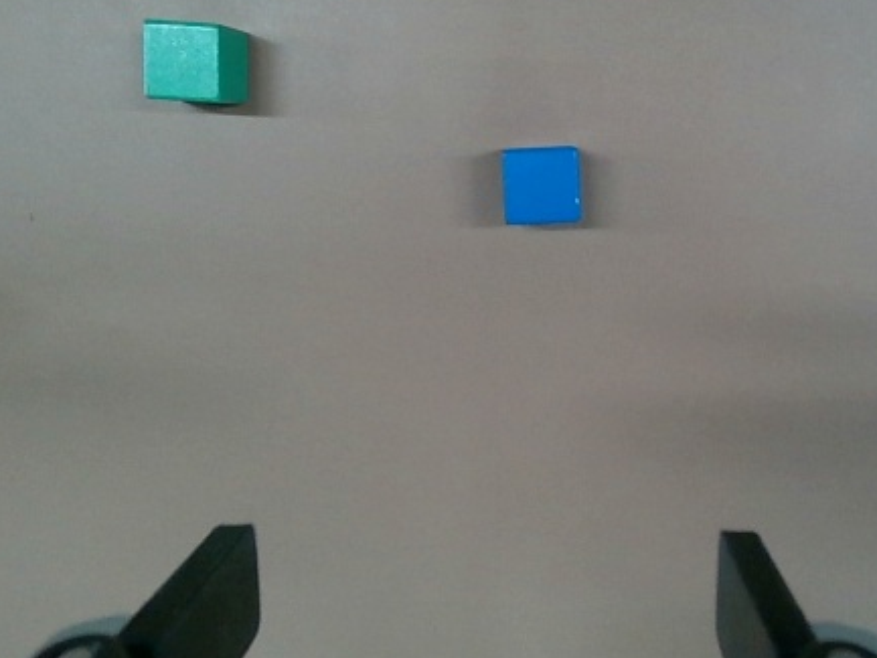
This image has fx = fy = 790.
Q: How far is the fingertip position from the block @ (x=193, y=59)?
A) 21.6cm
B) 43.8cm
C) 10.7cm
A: B
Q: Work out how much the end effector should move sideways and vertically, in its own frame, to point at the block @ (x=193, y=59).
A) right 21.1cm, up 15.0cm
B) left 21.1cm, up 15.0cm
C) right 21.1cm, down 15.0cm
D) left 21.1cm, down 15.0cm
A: B
